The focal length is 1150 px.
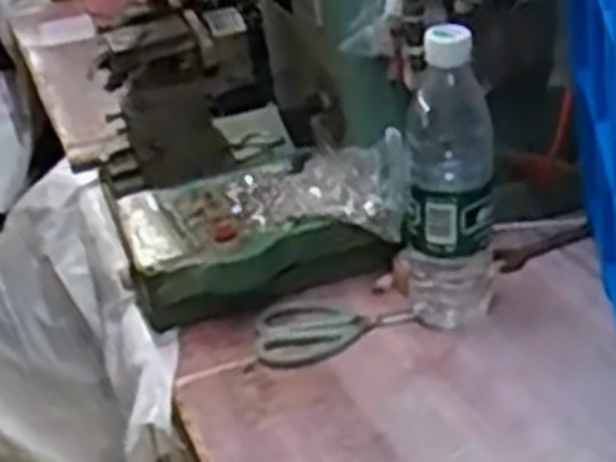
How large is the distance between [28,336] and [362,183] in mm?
566

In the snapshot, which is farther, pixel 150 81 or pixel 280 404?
pixel 150 81

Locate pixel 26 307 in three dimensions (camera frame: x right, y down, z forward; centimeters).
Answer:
(-30.6, 8.3, 131.8)

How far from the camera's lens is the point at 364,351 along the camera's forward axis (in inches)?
34.44

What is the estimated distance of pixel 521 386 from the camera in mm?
805

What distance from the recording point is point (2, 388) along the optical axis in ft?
4.572

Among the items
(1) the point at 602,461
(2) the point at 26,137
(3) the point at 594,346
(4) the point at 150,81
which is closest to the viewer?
(1) the point at 602,461

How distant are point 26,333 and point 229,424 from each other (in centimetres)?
57.1

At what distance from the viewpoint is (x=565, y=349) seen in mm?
823

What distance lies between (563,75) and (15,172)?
4.818ft

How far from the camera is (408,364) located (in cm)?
85.7

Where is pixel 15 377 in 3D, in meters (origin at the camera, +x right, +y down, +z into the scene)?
(-0.330, 0.166, 1.377)

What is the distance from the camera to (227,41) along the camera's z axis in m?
1.055

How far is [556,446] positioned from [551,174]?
0.301 metres

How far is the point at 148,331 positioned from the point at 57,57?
0.889 metres

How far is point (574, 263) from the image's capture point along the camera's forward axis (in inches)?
37.52

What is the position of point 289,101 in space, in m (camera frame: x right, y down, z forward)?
(-0.016, -0.115, 1.026)

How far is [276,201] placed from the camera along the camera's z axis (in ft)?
3.175

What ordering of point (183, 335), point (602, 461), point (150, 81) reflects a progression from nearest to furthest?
1. point (602, 461)
2. point (183, 335)
3. point (150, 81)

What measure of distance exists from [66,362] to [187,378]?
474mm

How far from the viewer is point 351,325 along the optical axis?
897 millimetres

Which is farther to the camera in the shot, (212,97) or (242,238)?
(212,97)

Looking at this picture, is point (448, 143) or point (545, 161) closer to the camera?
point (448, 143)
